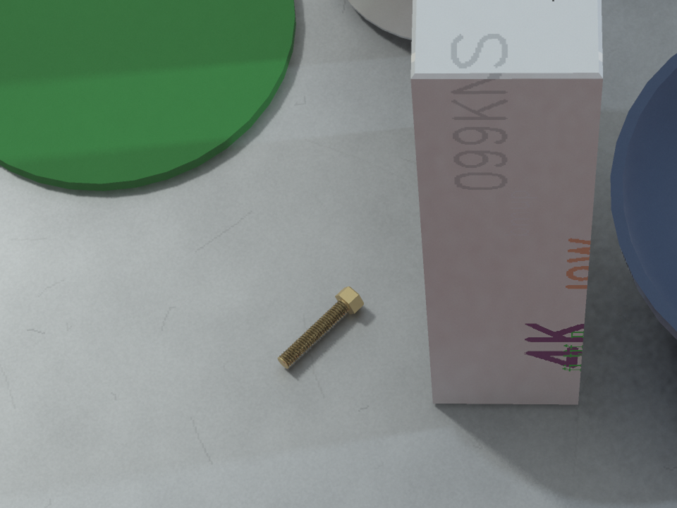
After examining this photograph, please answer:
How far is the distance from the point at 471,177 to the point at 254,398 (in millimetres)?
130

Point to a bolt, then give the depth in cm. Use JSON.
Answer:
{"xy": [322, 325], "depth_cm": 57.0}

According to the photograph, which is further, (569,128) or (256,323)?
(256,323)

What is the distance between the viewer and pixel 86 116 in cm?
60.5

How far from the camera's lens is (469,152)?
44.9 cm

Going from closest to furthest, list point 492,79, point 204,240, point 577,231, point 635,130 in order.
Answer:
point 492,79 → point 577,231 → point 635,130 → point 204,240

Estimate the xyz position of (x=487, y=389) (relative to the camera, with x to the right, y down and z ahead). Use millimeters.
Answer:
(37, 34, 553)

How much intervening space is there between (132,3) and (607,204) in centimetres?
14.5

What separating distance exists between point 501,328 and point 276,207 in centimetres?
9.4

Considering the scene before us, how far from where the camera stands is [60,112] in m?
0.606

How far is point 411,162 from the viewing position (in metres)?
0.596

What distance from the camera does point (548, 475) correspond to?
0.552m

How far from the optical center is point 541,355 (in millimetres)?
534

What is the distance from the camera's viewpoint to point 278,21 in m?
0.615

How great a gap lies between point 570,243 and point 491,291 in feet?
0.096

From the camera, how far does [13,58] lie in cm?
61.5

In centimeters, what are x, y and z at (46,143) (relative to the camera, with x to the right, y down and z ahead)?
(-7.9, -3.0, 60.1)
